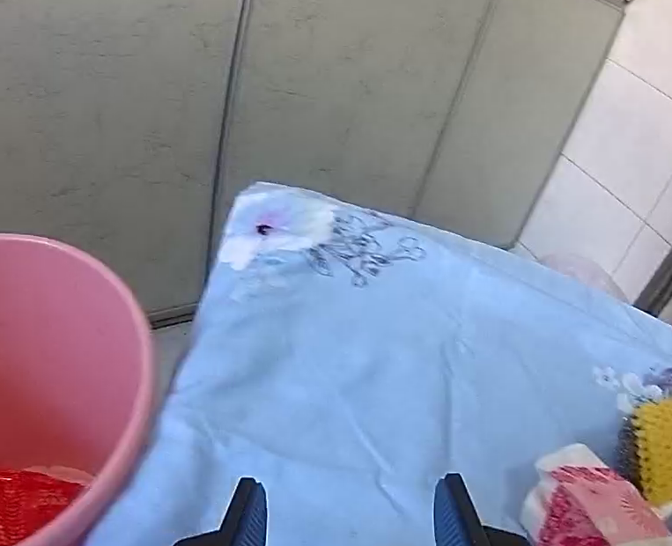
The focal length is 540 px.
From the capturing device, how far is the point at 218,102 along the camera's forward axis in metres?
0.667

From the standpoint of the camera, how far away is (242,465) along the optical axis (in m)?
0.229

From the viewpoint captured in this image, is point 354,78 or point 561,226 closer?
point 354,78

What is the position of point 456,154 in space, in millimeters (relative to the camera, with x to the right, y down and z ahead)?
(217, -221, 964)

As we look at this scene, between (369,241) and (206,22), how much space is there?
0.394 metres

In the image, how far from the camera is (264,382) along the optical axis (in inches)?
10.58

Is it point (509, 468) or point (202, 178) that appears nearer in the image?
point (509, 468)

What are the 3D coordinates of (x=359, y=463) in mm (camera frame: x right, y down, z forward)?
(11, 90, 245)

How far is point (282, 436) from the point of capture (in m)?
0.246

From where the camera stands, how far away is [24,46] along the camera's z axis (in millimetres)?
483

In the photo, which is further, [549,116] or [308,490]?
[549,116]

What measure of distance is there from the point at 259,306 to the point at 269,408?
0.216ft

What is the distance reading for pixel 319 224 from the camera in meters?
0.364

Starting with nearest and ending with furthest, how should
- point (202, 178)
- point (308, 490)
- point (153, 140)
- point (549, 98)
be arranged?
point (308, 490)
point (153, 140)
point (202, 178)
point (549, 98)

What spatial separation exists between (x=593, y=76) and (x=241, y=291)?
100.2 centimetres

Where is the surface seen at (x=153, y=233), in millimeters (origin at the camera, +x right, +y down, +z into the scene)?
(-258, -61, 744)

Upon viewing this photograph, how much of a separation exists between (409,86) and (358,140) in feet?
0.382

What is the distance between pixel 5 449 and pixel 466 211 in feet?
3.102

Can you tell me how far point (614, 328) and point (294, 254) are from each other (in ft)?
0.785

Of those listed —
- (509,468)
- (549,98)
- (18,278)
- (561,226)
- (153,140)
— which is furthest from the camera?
(561,226)

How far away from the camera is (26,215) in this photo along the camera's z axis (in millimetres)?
610

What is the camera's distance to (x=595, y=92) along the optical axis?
1017 mm

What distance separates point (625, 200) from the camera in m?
1.008
